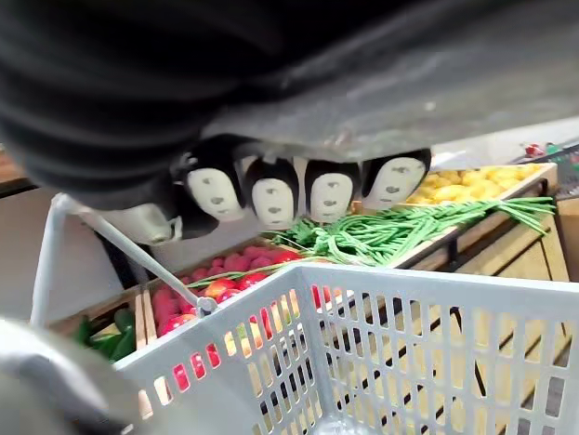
For point (x=368, y=362) and point (x=174, y=371), whose distance to the camera is larger?
Point (x=368, y=362).
Give the depth of point (x=128, y=416) relative to the camera. Give it in inches.
Approx. 5.1 inches.
does point (x=518, y=367) exceed 4 inches in distance from the camera
Write 1 for yes and 0 for no.
1
What's the distance from my viewpoint to point (x=453, y=193) (inches)?
Approx. 41.0 inches.
Report the depth difference of point (x=387, y=198) with respect to point (x=39, y=64). Give it in inches.
Approx. 1.9 inches.
